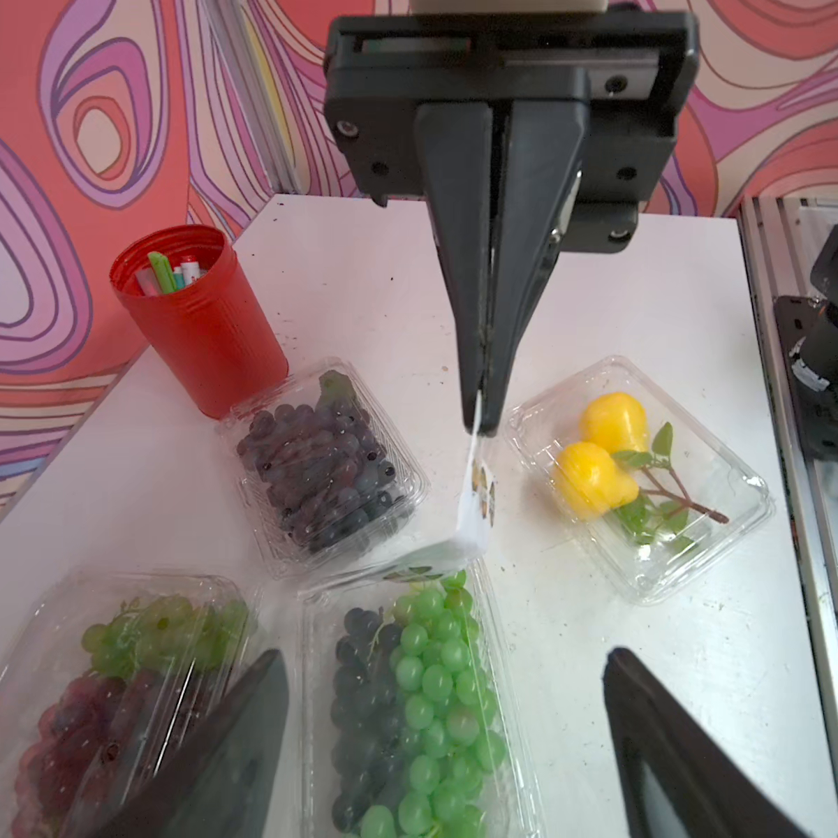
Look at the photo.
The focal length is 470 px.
Query: Distance from the jaw tips to the ribbed red plastic pen cup at pixel (207, 348) along the approach axis, in centimeters? Roughly is fine. Reply in plain English.
Result: Looking down the gripper's axis, the fingertips are behind the ribbed red plastic pen cup at pixel (207, 348) by 36 centimeters.
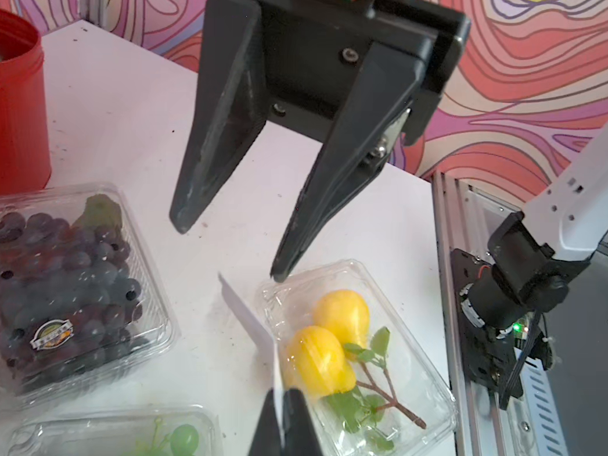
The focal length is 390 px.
Query: Distance from the jaw tips to the round label along the approach axis, in centimeters? Roughly is fine. Reply in plain English.
Result: Looking down the gripper's axis, the fingertips are behind the round label by 14 centimeters.
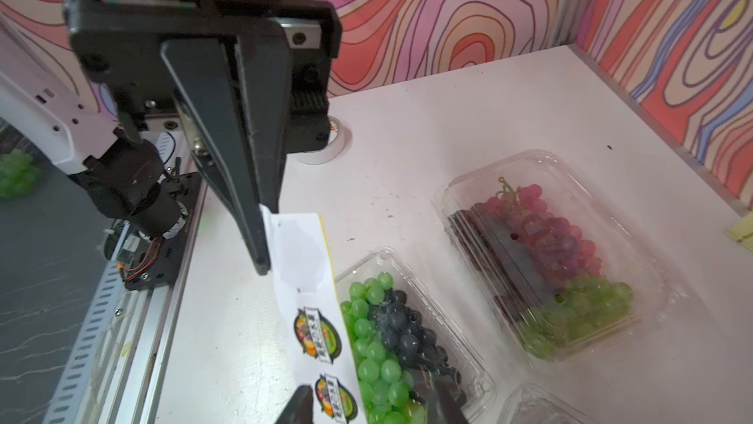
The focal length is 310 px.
Query: Distance from the jaw tips to the green-and-dark box at pixel (400, 353) along the approach axis, in centimeters? Roughly is fine. Reply in plain English.
Result: Looking down the gripper's axis, the fingertips are behind the green-and-dark box at pixel (400, 353) by 15 centimeters.
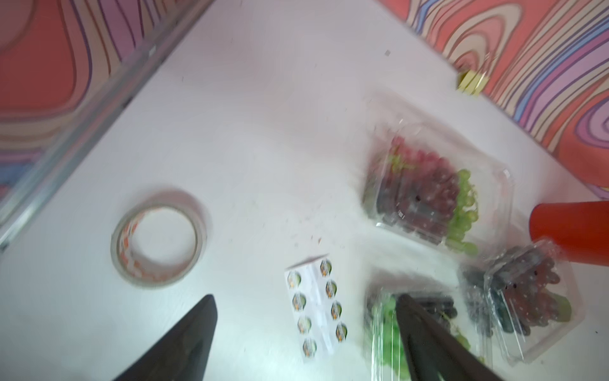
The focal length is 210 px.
Query: Distance from the jaw tips to the translucent tape roll along the approach axis, in centimeters? Roughly is fine. Reply in plain English.
Result: Looking down the gripper's axis, the fingertips are behind the translucent tape roll by 13 centimeters.
